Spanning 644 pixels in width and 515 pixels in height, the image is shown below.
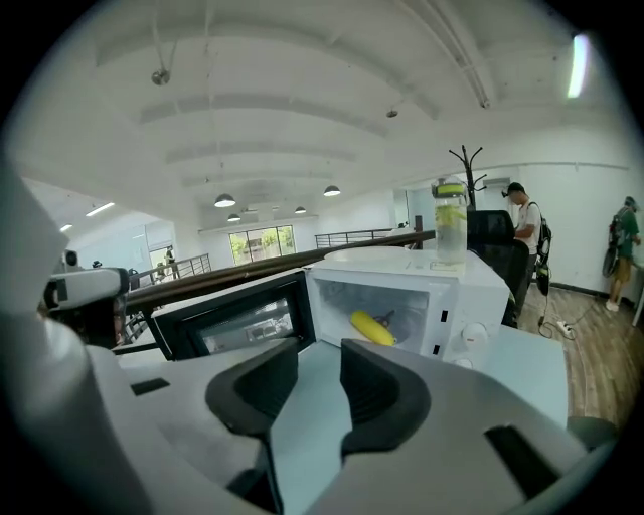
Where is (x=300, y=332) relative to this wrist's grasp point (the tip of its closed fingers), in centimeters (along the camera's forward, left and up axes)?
(30.8, 5.4, -14.8)

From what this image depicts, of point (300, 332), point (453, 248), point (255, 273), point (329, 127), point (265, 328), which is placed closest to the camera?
point (453, 248)

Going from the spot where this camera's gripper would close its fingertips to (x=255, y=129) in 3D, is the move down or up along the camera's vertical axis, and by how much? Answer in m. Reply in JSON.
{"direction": "up", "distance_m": 2.967}

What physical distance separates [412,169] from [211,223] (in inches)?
291.76

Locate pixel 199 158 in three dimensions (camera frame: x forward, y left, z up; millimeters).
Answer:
(2721, 3002, 2583)

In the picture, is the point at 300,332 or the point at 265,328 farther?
the point at 300,332

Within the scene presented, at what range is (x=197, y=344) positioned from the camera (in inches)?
9.10

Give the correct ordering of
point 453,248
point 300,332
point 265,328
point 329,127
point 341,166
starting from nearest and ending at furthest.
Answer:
point 453,248
point 265,328
point 300,332
point 329,127
point 341,166

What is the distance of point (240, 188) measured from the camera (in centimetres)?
474.3

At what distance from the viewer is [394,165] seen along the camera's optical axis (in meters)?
3.625

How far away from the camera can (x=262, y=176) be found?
428.2cm

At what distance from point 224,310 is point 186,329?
0.084m

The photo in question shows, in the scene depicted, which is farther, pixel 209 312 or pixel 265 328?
pixel 265 328

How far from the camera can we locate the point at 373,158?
13.305 ft

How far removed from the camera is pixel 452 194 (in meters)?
0.215

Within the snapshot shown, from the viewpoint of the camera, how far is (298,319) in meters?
0.408

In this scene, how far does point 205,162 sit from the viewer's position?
2.946m

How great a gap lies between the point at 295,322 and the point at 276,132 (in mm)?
4091

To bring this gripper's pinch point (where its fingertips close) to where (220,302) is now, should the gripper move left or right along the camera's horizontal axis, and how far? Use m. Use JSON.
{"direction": "left", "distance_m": 0.188}

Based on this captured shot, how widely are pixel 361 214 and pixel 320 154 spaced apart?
2.489 metres

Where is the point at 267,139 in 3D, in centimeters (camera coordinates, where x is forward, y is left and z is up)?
(294.9, 129.9, 296.6)

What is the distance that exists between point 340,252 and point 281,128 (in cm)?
384.0

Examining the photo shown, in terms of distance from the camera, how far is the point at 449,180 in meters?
0.220

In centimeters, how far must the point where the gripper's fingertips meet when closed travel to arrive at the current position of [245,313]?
26.1

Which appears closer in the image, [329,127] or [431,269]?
[431,269]

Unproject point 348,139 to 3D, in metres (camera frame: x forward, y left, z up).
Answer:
(3.431, -0.738, 3.351)

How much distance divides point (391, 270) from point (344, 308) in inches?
12.28
